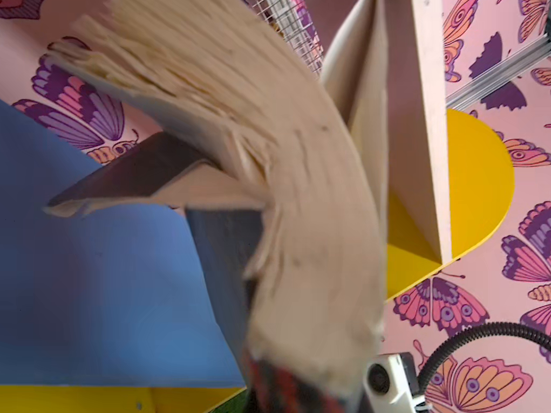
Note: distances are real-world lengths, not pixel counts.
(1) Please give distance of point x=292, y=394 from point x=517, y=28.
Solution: 947 millimeters
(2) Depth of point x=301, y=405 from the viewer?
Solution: 67 millimeters
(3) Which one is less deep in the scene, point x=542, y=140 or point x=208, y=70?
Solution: point x=208, y=70
